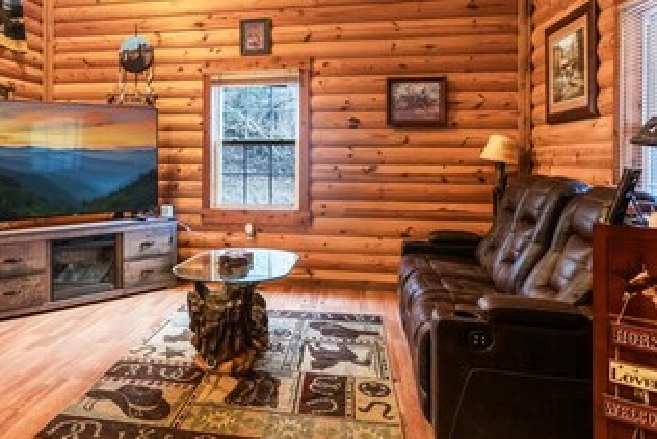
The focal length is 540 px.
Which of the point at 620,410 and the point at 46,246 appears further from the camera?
the point at 46,246

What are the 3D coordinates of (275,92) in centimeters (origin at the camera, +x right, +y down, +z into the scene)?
(-56, -129, 530)

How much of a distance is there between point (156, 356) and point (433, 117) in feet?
10.8

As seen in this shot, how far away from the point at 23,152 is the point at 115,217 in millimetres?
1080

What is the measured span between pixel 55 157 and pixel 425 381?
3.31 m

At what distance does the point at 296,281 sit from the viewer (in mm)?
5441

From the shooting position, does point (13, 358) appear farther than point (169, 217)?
No

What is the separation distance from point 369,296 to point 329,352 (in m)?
1.54

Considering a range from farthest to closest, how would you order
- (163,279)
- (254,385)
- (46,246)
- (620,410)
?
(163,279)
(46,246)
(254,385)
(620,410)

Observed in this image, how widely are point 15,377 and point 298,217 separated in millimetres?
2990

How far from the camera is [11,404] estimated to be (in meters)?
2.62

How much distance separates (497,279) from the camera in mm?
3706

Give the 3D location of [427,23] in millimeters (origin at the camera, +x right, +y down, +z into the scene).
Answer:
(894, -1873, 5133)

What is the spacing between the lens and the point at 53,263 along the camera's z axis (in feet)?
13.7

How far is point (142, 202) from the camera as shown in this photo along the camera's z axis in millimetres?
4827

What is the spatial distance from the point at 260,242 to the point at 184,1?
2.59 metres

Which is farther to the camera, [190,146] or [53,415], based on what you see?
[190,146]

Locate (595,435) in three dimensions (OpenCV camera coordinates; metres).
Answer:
(0.87, 0.71, 2.17)

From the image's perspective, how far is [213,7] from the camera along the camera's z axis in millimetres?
5097

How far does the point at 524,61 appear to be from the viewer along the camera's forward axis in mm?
5151

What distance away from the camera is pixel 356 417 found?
2833mm

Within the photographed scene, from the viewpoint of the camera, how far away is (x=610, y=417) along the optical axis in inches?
83.4

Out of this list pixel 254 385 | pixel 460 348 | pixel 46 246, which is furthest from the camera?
pixel 46 246
